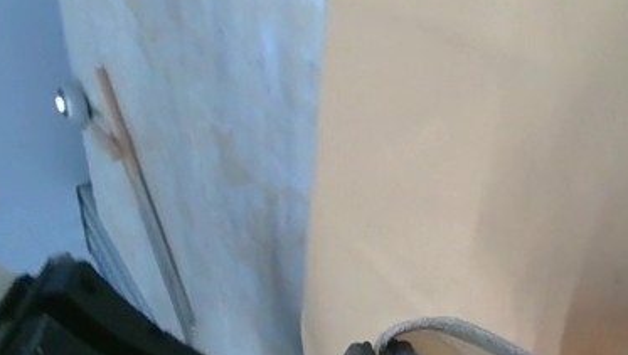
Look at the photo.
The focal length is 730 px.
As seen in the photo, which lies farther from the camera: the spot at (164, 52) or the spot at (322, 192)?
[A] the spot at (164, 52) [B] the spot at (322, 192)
A
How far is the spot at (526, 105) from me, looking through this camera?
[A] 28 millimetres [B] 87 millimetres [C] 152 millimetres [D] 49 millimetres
C
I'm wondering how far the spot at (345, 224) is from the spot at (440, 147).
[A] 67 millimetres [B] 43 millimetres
A
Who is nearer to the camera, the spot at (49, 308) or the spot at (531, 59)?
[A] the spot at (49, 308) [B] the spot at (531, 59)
B
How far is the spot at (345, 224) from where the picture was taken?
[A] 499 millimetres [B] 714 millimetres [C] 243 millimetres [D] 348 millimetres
C
